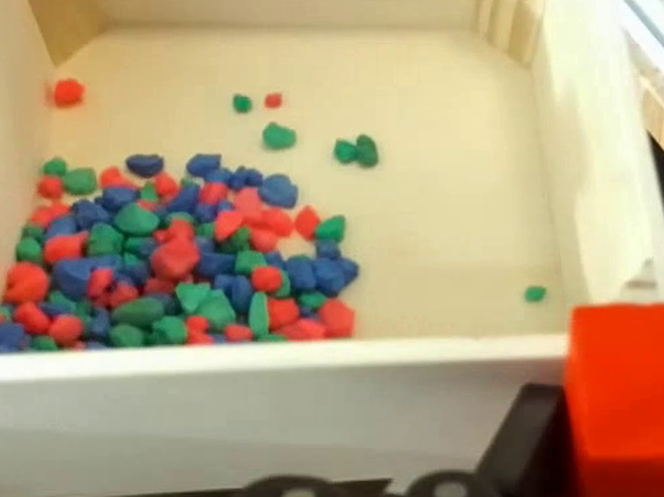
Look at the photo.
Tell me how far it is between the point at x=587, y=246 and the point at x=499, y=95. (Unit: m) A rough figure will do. Around 0.07m
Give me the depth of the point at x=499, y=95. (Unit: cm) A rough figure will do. Around 26cm
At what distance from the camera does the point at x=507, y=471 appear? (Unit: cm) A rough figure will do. Around 13cm
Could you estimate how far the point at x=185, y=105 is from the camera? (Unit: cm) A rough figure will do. Around 26cm
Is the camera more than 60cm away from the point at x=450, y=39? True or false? False
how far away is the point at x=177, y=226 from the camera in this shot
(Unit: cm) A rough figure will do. Around 23cm
